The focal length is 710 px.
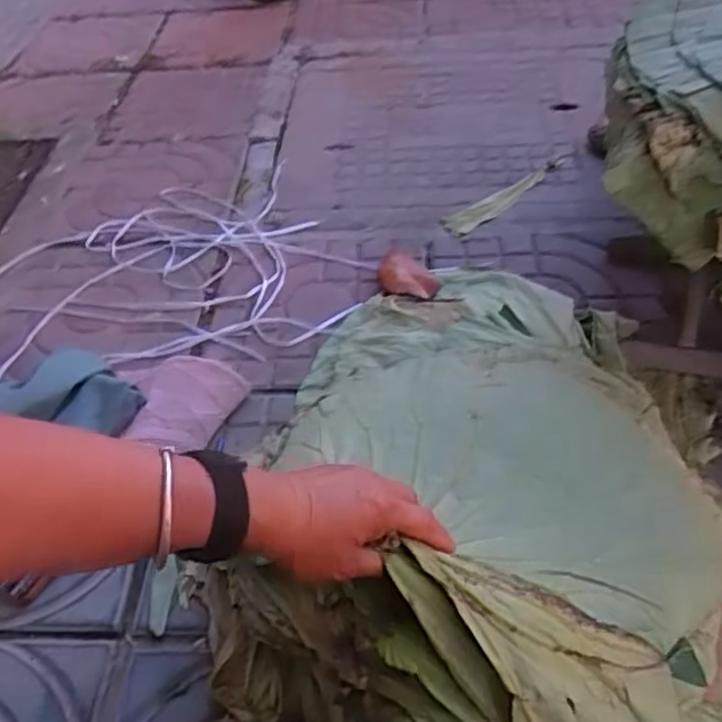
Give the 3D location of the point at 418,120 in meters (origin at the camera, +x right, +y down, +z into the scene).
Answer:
(0.111, -0.461, 1.364)

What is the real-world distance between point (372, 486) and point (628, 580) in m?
0.221

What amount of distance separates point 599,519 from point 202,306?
678 millimetres

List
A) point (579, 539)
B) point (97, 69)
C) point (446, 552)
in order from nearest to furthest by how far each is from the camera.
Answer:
point (446, 552)
point (579, 539)
point (97, 69)

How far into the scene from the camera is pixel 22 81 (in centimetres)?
164.7

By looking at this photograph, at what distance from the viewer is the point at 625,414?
657mm

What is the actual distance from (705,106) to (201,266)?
0.747 meters

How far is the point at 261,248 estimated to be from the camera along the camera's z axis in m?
1.140

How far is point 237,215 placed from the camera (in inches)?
47.80

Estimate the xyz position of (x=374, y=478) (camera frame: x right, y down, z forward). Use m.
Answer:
(0.009, 0.078, 0.473)

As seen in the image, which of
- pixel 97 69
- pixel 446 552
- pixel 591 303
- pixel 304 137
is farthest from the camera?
pixel 97 69

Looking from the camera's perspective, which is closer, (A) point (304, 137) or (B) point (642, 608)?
(B) point (642, 608)

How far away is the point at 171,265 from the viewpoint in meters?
1.130

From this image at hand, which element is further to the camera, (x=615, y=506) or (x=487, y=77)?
(x=487, y=77)

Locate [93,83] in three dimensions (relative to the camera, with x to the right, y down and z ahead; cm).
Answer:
(-59.9, -61.9, 158.9)

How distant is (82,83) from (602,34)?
1.116 m

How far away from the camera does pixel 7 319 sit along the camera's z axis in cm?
106.9

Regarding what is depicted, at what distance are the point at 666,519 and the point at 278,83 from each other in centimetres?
123.4

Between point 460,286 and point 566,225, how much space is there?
21.9 centimetres

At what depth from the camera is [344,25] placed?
1592 mm

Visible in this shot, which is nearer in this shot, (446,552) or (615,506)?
(446,552)

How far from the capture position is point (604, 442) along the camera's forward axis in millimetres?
616

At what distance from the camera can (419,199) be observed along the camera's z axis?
3.946 ft
